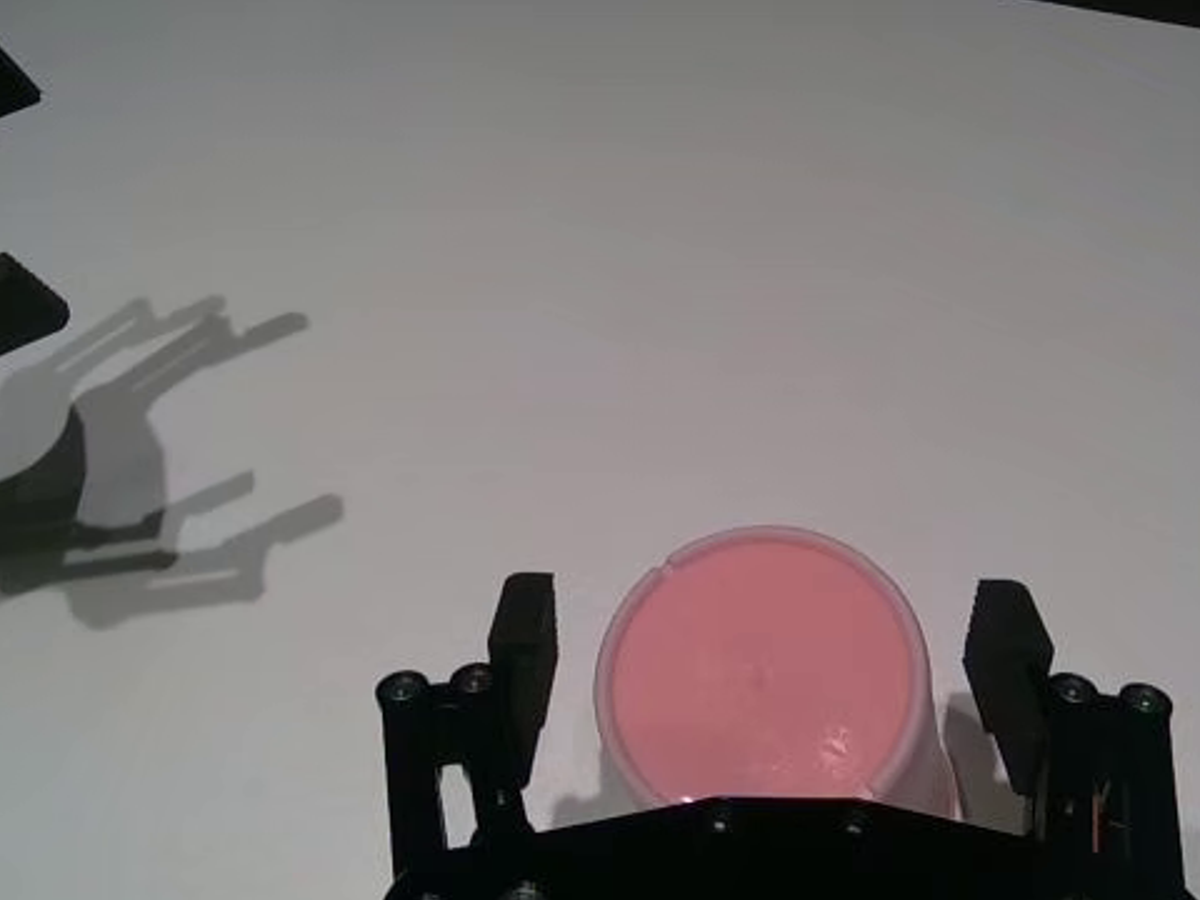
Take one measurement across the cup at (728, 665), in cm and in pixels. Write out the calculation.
Real size ≈ 5.3 cm
Edge pixels: (598, 660), (931, 675)
Size in pixels = sqrt((931 - 598)^2 + (675 - 660)^2) = 333 px
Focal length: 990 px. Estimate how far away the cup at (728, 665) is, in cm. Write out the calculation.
Distance from the camera = focal length * real size / size in pixels = 990 * 5.3 / 333 = 15.8 cm
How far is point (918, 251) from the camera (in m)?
0.306
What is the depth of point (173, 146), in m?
0.398
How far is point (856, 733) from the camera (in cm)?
14.9
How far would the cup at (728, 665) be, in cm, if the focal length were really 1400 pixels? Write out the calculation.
Distance from the camera = focal length * real size / size in pixels = 1400 * 5.3 / 333 = 22.3 cm
